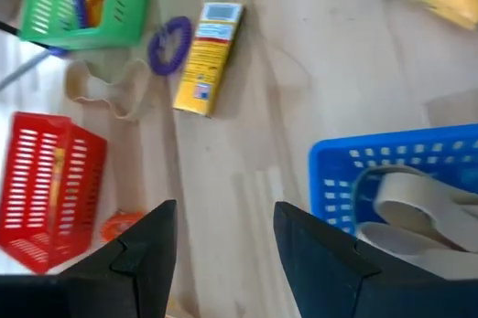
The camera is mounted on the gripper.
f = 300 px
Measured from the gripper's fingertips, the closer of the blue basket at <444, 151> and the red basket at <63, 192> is the blue basket.
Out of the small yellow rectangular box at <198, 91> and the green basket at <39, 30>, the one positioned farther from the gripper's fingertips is the green basket.
